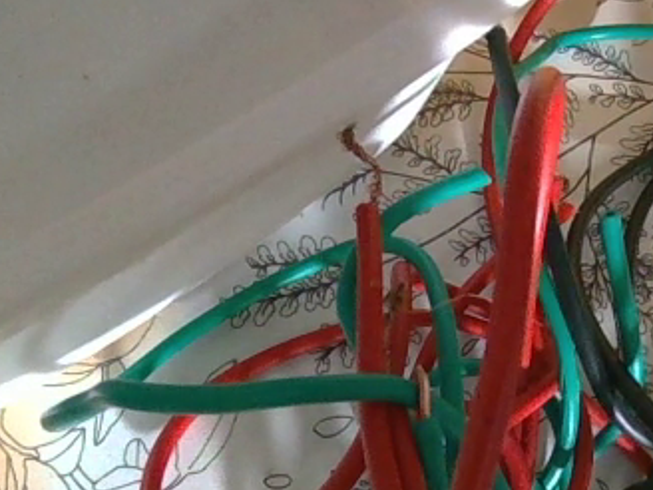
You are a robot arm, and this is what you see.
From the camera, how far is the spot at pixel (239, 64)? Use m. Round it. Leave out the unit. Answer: 0.15
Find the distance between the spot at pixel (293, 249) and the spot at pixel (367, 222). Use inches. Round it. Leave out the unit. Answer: 2
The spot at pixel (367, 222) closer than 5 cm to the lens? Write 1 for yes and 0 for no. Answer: 0
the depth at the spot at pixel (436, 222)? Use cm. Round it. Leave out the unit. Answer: 15
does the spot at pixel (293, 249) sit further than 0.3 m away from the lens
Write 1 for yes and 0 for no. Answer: 0
